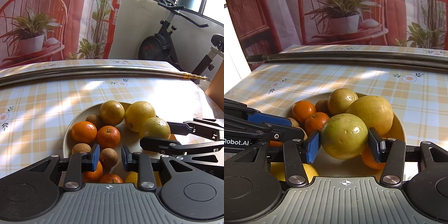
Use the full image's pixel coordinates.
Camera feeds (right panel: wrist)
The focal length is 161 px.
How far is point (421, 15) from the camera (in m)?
0.712
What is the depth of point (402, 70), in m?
0.337
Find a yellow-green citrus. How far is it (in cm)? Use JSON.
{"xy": [344, 136], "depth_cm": 12.2}
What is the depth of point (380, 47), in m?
0.477
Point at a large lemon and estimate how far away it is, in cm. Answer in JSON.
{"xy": [371, 115], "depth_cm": 18.1}
